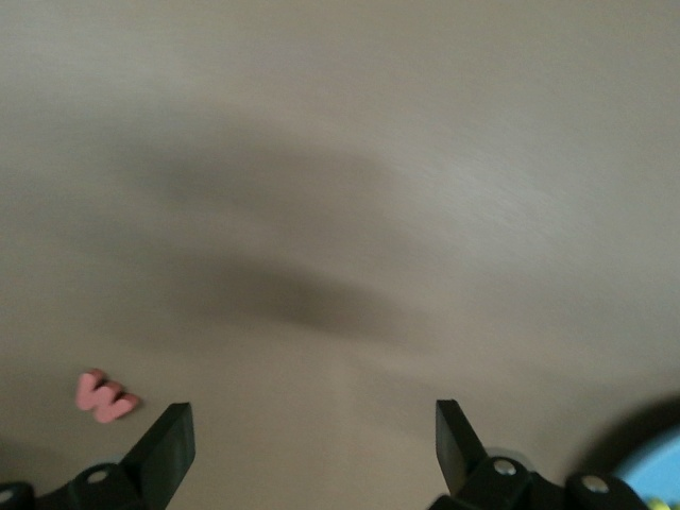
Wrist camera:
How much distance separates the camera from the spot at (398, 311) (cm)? 24.3 centimeters
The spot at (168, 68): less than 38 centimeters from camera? Yes
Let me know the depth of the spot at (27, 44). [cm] 22.4 centimeters
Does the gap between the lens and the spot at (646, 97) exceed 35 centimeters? No
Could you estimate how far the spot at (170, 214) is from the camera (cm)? 23.7 centimeters
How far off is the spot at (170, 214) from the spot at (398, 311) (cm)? 14.5 centimeters
